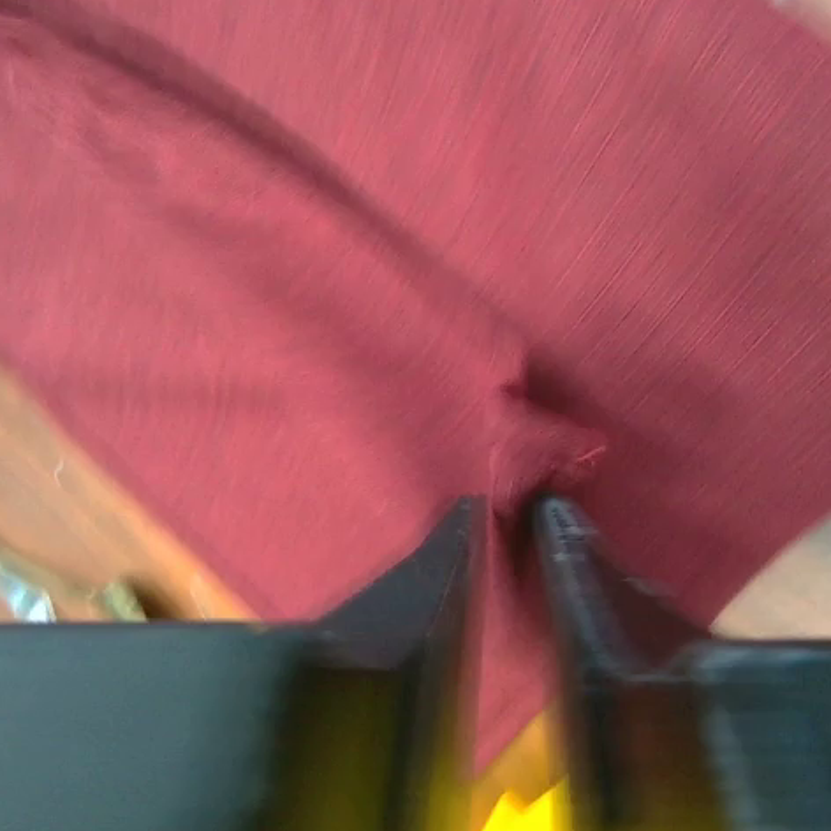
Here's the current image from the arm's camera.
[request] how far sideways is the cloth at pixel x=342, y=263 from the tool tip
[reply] 5.2 centimetres left
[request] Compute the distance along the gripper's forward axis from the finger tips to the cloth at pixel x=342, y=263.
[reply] 9.2 centimetres
